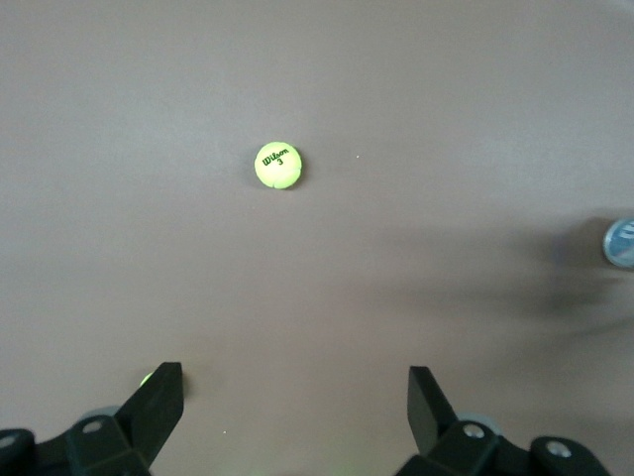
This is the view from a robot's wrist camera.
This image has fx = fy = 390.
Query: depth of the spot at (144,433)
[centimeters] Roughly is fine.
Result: 12 cm.
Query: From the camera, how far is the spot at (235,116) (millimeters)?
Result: 593 mm.
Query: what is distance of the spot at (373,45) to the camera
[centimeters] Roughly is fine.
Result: 58 cm.
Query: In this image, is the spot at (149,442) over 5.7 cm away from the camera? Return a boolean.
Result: True
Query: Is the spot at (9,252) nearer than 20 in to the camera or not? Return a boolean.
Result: False
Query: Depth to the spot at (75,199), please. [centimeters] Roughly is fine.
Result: 62 cm.
